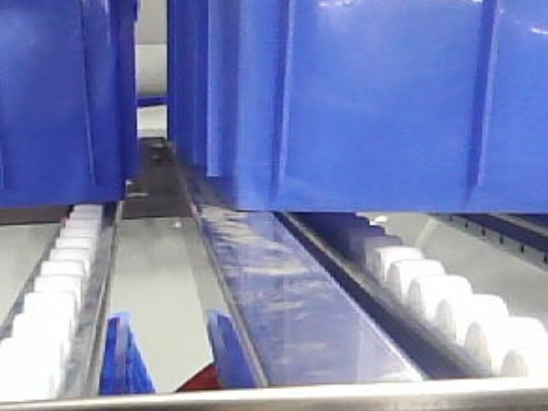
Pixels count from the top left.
please estimate depth for point column 408, row 314
Use cm. Roughly is fine.
39 cm

please estimate depth for point column 507, row 141
Use cm. Roughly is fine.
50 cm

please estimate depth for point column 365, row 25
Use cm. Roughly is fine.
47 cm

please estimate depth for point column 381, row 239
Use cm. Roughly is fine.
50 cm

please estimate depth for point column 280, row 107
Use cm. Roughly is fine.
48 cm

please estimate depth for point column 455, row 36
Use cm. Roughly is fine.
49 cm

Range to point column 70, row 357? Use cm. Roughly is fine.
33 cm

How far is point column 381, row 239 to point column 70, row 357? Use cm. Roughly is fine.
21 cm

